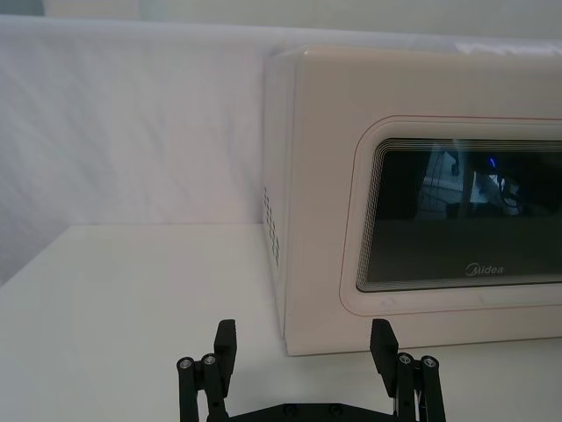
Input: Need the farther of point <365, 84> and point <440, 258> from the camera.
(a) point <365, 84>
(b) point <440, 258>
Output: b
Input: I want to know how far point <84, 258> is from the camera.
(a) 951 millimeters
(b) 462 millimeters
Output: b
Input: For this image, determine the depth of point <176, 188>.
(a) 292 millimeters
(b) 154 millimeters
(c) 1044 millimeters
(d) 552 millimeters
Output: d
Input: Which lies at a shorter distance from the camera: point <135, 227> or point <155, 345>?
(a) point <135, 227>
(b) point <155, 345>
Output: b
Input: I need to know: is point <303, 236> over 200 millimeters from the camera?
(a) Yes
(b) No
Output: a
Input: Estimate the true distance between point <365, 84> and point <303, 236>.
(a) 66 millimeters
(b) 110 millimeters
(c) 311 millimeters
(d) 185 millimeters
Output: b
